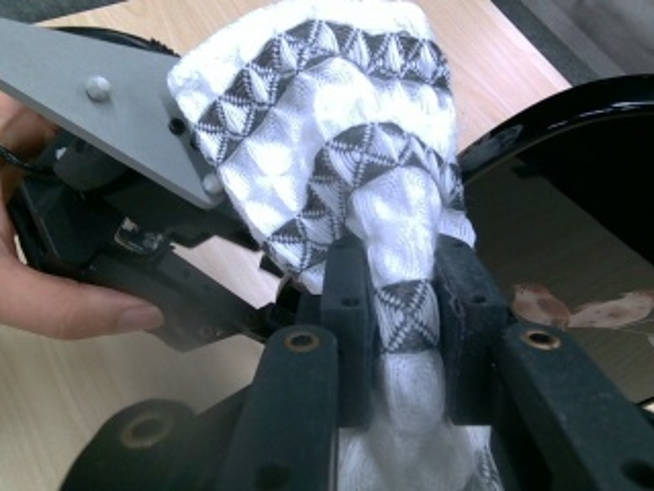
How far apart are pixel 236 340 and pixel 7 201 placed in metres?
0.172

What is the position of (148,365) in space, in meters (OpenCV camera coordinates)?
(-0.113, 0.076, 0.291)

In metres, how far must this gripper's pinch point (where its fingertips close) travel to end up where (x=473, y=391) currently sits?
0.041

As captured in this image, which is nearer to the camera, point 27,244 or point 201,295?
point 27,244

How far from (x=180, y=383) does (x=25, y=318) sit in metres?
0.155

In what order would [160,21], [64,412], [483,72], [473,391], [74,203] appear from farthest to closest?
[483,72]
[160,21]
[64,412]
[74,203]
[473,391]

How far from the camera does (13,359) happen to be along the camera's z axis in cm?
28.3

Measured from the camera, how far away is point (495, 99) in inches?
16.70

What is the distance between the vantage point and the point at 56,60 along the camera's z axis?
0.368 ft

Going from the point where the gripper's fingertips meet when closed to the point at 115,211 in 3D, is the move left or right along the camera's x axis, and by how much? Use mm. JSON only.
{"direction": "left", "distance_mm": 90}

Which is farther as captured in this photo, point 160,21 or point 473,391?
point 160,21

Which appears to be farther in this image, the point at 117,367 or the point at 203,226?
the point at 117,367

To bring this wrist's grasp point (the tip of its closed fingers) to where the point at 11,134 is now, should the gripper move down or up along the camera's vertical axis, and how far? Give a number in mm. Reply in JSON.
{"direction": "up", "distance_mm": 43}

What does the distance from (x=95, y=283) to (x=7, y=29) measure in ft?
0.271

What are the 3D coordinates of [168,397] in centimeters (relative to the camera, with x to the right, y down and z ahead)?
(-9.9, 9.6, 28.5)

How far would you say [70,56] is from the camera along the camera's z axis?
0.375 feet

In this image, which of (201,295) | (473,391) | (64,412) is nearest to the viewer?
(473,391)

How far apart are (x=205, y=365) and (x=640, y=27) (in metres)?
1.940

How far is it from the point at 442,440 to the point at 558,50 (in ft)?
5.677

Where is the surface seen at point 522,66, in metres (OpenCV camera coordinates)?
(0.204, -0.187, 0.449)

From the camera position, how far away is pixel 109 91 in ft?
0.383

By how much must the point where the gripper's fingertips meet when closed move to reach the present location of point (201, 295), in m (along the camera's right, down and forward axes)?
(-0.068, 0.014, 0.074)

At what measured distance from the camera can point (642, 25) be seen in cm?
152.4

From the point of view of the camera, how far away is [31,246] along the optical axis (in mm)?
158

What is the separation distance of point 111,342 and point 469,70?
15.51 inches

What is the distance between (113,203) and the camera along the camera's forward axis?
5.80 inches

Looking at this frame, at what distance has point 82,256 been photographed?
0.492 feet
